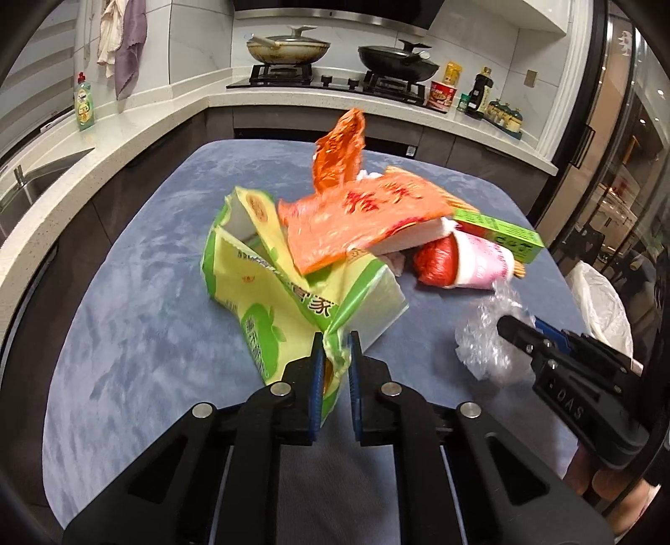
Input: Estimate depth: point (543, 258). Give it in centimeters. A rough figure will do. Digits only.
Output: 34
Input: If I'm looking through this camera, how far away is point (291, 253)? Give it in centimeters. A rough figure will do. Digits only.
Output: 16
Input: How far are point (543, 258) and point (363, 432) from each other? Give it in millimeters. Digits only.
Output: 458
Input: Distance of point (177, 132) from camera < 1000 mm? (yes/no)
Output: yes
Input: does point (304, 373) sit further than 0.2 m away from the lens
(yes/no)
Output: no
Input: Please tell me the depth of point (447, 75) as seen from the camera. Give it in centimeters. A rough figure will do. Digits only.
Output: 91
